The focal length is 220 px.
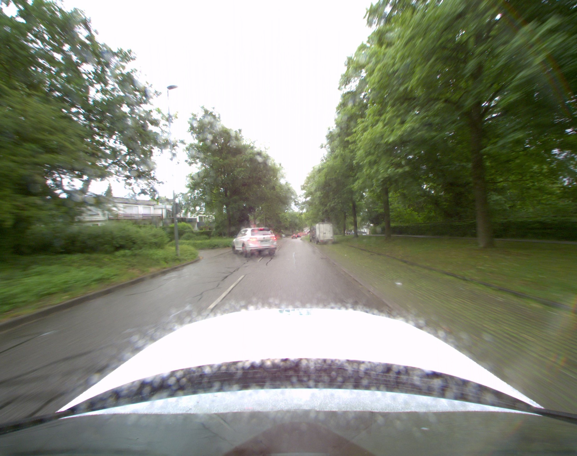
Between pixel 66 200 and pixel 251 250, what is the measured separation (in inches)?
279

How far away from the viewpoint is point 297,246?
1851 centimetres

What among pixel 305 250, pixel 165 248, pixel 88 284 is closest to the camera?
pixel 88 284

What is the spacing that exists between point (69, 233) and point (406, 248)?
49.7 feet

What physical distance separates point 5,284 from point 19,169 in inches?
122

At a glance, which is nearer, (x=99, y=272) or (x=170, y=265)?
(x=99, y=272)

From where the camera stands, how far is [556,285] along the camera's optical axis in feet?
13.9

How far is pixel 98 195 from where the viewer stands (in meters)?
7.36

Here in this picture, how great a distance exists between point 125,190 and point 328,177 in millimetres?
14214

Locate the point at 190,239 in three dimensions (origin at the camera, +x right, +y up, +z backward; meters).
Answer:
(-11.70, -1.44, -24.82)

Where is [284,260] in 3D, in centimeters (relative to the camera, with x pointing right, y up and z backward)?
(-39, -158, -1032)

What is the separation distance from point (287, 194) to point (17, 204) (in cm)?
2527

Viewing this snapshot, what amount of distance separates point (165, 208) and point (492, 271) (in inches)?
1819

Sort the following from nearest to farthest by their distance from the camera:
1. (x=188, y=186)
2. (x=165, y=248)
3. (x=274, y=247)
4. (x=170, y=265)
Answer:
(x=170, y=265) < (x=274, y=247) < (x=165, y=248) < (x=188, y=186)

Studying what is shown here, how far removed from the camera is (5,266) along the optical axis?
608cm

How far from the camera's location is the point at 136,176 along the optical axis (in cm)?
1320

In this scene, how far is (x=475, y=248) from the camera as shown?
7847 mm

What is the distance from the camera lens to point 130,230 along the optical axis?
10198 millimetres

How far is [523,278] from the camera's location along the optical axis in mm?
4896

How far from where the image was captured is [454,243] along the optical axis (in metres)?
9.92

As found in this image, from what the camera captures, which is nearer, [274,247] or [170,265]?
[170,265]

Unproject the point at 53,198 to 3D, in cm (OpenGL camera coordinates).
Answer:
(-803, 93, -725)
